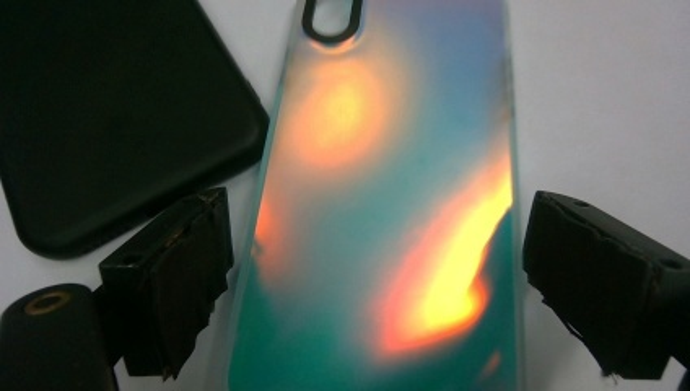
Give me the range from the camera to the point at (311, 191).
About 9.6 centimetres

Looking at this photo, would you say the point at (620, 360) is nearer to the camera than the point at (287, 51)?
Yes

How far does the point at (353, 64) lie from the point of view of this shot?
About 12.1 centimetres

If I'm looking through this camera, how far away is the point at (327, 83)?
About 11.9 centimetres

How far from the camera would you say the point at (615, 132) is?
About 11.7 centimetres

What's the distance to the point at (296, 70) from the camera position?
About 12.1 centimetres

